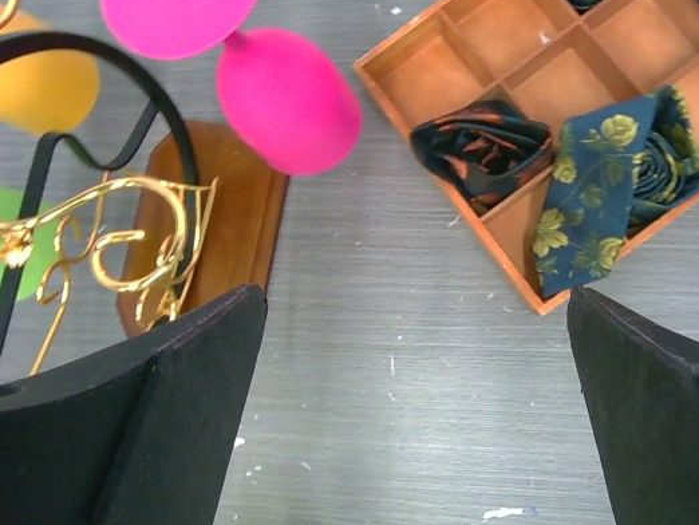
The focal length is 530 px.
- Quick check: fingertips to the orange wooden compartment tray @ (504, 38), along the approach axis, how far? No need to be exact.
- 36 centimeters in the pointing direction.
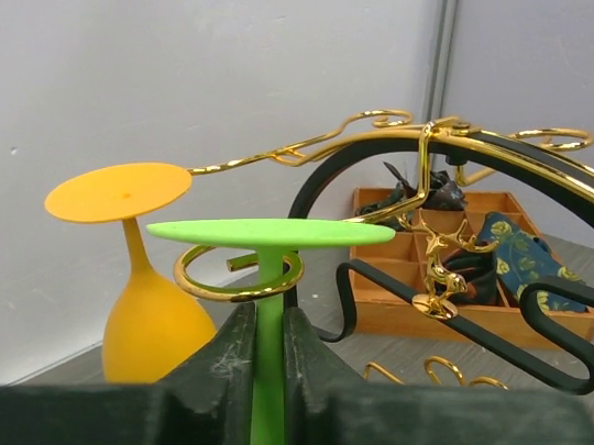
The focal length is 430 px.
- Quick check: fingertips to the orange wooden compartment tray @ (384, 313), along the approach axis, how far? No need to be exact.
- 19 centimeters in the pointing direction.
